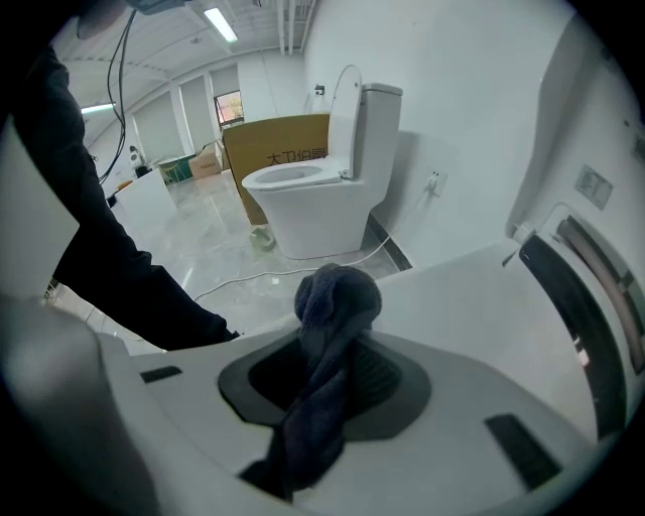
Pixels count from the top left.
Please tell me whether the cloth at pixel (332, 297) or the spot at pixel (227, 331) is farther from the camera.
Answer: the spot at pixel (227, 331)
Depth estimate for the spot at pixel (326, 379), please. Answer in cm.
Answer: 8.0 cm
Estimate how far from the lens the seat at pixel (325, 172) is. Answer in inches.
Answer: 20.6 in
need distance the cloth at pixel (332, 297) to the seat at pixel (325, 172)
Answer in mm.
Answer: 547 mm
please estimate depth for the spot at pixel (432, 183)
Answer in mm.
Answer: 411 mm
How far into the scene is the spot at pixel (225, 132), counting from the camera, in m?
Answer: 0.568 m
